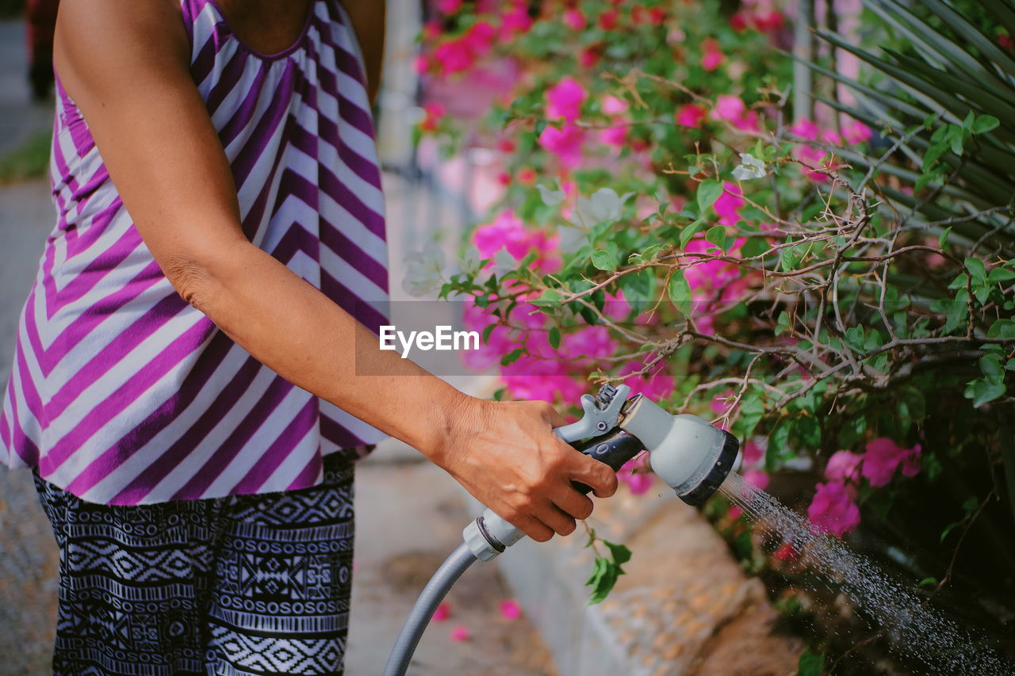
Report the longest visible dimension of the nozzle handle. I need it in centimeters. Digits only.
13.1
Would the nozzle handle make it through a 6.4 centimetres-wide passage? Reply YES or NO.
YES
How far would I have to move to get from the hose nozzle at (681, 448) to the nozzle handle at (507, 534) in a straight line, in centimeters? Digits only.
13.1
